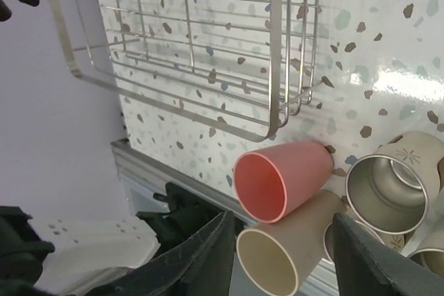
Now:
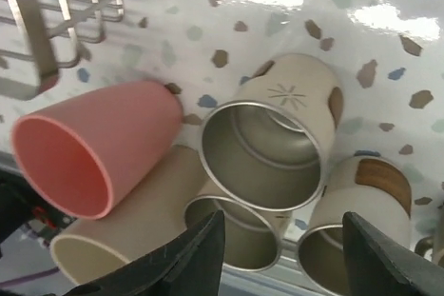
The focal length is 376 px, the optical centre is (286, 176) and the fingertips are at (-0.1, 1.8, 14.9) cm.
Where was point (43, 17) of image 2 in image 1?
[279, 100]
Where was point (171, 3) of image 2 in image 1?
[339, 95]
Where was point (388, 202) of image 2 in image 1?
out of view
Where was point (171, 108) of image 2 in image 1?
[327, 162]
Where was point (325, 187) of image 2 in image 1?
[433, 229]
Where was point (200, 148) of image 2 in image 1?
[345, 184]
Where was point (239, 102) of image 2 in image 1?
[376, 155]
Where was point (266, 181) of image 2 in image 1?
[386, 215]
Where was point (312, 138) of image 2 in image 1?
[422, 187]
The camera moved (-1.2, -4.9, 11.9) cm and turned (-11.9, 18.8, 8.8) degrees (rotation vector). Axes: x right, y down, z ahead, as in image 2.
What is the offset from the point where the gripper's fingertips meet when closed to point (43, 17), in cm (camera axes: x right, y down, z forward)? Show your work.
In image 1: (279, 100)
Lens distortion: small
Corrected for the turn = (279, 100) rotated by (11.9, -18.8, -8.8) degrees = (125, 17)
Shift in x = 125 - 43 = 82 px
Pixels from centre = 125 - 286 = -161 px
Depth = (focal length · move right - pixels from centre · move ahead) / shift = (376 · (-1.2) - (-161) · 11.9) / 82 = (-451.2 - (-1915.9)) / 82 = 1464.7 / 82 = 17.9 cm
Right of the camera ≈ -11.8 cm
Down from the camera ≈ -7.7 cm
From the fingertips = (right, down, depth) - fingertips = (-11.8, -7.7, 17.9) - (-0.1, 1.8, 14.9) = (-11.7, -9.5, 3.0) cm
If I closed now, would that point be between the fingertips? no
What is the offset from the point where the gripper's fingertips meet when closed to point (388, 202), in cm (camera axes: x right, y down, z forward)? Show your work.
In image 1: out of view, so can't triangulate
Depth by eye ≈ 25.1 cm
Right of the camera = (x - centre x) · depth / focal length = (388 - 286) · 25.1 / 376 = 6.8 cm
Down from the camera = (y - centre y) · depth / focal length = (202 - 176) · 25.1 / 376 = 1.7 cm
From the fingertips = (right, down, depth) - fingertips = (6.8, 1.7, 25.1) - (-0.1, 1.8, 14.9) = (6.9, -0.1, 10.2) cm
If I closed now, would that point be between the fingertips? no
